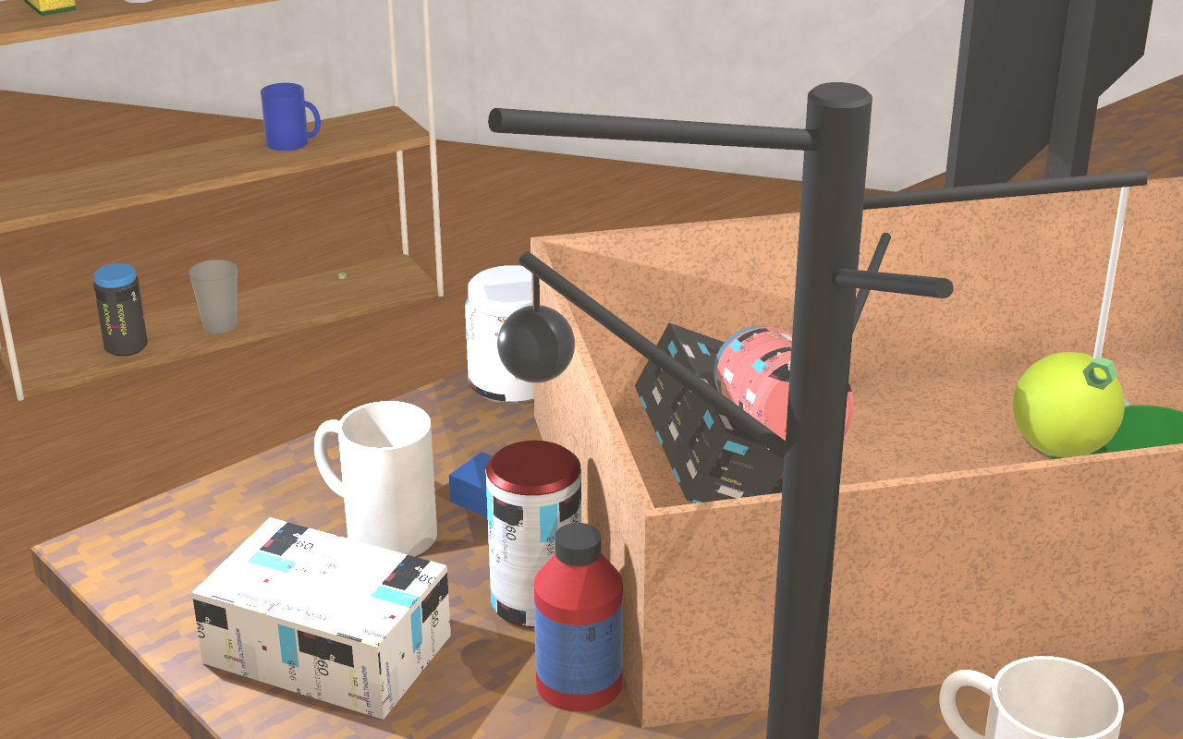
Seen from the camera, the bottle located at [579, 623] lies at a depth of 1114 millimetres.
The distance of the nut located at [1096, 380] from the bottle located at [579, 623] is about 420 millimetres.
When the mug located at [1039, 701] and the nut located at [1096, 380] are compared by camera distance, the farther is the mug.
The 3D distance between the spot at pixel [963, 154] and the mug located at [1039, 701] comes to 537 millimetres.
